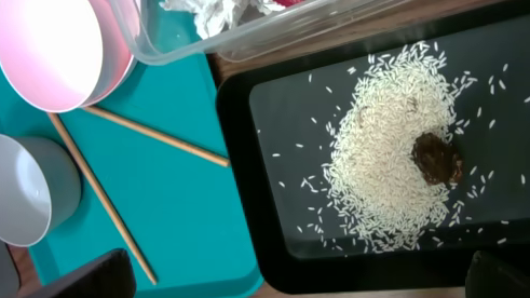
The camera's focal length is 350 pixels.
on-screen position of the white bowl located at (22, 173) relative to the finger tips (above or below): above
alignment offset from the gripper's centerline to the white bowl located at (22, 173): left by 0.318 m, down by 0.127 m
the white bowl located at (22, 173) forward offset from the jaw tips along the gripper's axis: 0.272 m
